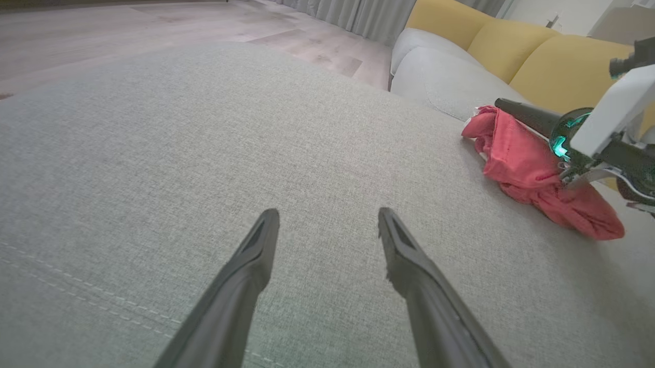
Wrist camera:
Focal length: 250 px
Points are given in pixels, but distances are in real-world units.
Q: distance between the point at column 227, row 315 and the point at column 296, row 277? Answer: Approximately 94 millimetres
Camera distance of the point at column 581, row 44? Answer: Approximately 1024 millimetres
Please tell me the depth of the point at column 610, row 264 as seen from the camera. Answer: Approximately 228 millimetres
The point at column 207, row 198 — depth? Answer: Approximately 172 millimetres
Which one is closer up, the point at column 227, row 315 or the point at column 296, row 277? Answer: The point at column 227, row 315
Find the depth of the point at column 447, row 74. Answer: Approximately 867 millimetres
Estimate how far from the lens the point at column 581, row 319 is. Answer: Approximately 178 millimetres
